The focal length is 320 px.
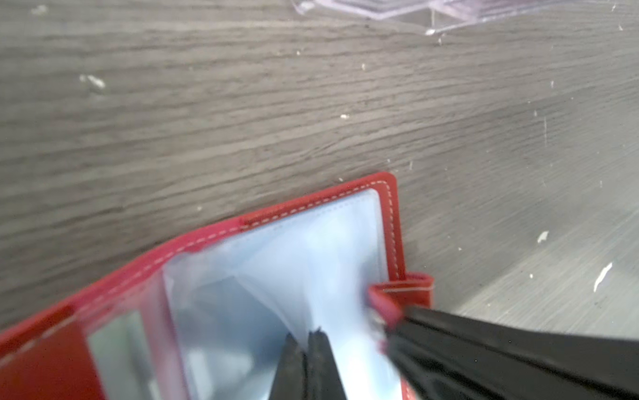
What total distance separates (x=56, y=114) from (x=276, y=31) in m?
0.056

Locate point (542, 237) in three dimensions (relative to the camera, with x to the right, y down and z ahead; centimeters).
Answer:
(12.9, 2.0, 19.6)

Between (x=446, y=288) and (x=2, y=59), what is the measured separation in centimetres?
16.5

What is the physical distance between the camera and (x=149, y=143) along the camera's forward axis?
7.3 centimetres

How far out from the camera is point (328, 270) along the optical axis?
10.6 centimetres

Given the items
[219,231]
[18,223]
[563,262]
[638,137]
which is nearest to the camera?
[18,223]

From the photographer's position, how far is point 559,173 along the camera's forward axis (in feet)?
0.645

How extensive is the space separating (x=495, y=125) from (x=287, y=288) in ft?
0.398

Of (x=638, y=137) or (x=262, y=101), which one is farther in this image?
(x=638, y=137)

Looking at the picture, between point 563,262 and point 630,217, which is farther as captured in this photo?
point 630,217

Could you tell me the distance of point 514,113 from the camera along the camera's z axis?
16.0cm

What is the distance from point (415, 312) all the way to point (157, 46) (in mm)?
97

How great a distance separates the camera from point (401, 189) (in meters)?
0.125

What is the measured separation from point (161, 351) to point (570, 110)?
234mm

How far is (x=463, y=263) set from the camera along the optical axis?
6.15 inches

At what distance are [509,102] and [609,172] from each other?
146 mm

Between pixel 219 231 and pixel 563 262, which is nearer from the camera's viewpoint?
pixel 219 231

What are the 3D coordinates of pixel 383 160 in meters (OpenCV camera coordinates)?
(0.023, -0.014, 0.117)

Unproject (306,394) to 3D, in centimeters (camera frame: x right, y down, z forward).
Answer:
(-0.3, 3.9, 7.3)

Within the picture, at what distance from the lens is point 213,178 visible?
84 mm

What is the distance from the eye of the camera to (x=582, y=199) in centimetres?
22.0

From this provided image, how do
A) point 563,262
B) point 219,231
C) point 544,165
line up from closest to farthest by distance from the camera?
point 219,231 → point 544,165 → point 563,262

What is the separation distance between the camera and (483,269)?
16.6cm
